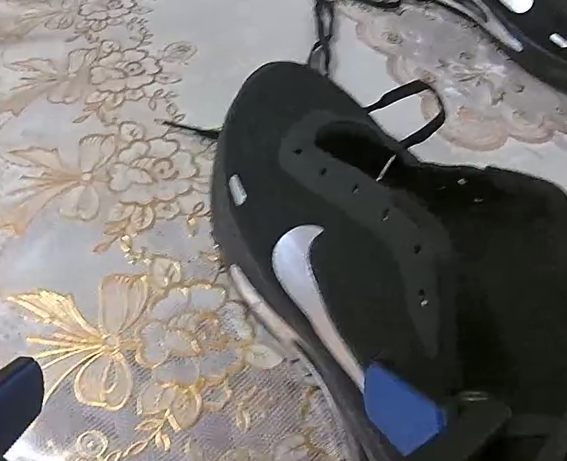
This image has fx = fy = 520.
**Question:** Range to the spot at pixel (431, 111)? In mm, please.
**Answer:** 389

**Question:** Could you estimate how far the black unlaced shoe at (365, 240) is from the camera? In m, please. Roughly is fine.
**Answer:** 0.19

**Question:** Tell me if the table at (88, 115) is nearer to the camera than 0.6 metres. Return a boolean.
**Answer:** true

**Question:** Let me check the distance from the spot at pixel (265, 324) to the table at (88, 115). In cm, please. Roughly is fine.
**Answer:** 20

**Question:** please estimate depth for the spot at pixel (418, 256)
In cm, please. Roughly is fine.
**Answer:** 17

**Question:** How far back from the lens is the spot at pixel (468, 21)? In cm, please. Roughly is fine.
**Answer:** 50

